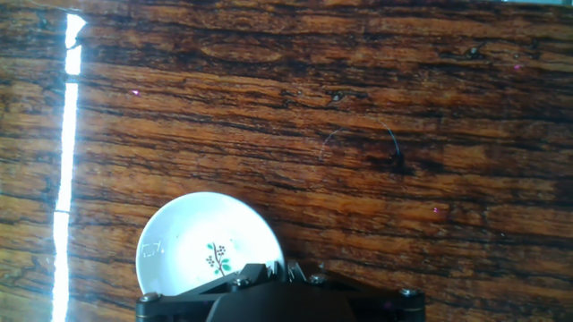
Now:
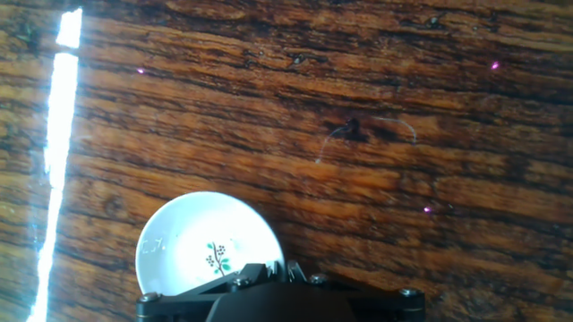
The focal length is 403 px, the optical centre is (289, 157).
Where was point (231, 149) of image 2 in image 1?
[274, 189]
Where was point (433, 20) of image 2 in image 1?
[473, 50]
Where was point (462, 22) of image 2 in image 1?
[502, 51]
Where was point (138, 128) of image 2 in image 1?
[179, 173]
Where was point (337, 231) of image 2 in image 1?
[388, 266]
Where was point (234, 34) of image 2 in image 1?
[271, 75]
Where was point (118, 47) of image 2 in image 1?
[155, 95]
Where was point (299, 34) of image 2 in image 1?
[337, 72]
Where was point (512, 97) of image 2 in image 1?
[558, 122]
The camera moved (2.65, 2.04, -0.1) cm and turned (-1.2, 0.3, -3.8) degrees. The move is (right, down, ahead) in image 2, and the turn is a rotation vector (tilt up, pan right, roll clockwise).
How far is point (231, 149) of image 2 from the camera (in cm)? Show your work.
Same point in image 1: (274, 189)
Lens distortion: small
Without the rotation = (274, 189) rotated by (1.2, -0.3, 3.8) degrees = (270, 179)
Shift in x = 270 - 231 = 39 px
Pixels from centre = 270 - 289 = -19 px
Depth = (focal length * move right - pixels from centre * move ahead) / shift = (403 * 2.65 - (-19) * (-0.1)) / 39 = (1067.95 - 1.9) / 39 = 1066.05 / 39 = 27.3 cm
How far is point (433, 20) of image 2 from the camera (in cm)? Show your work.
Same point in image 1: (473, 50)
Lens distortion: small
Without the rotation = (473, 50) rotated by (1.2, -0.3, 3.8) degrees = (478, 54)
Shift in x = 478 - 433 = 45 px
Pixels from centre = 478 - 289 = 189 px
Depth = (focal length * move right - pixels from centre * move ahead) / shift = (403 * 2.65 - 189 * (-0.1)) / 45 = (1067.95 - (-18.9)) / 45 = 1086.85 / 45 = 24.2 cm
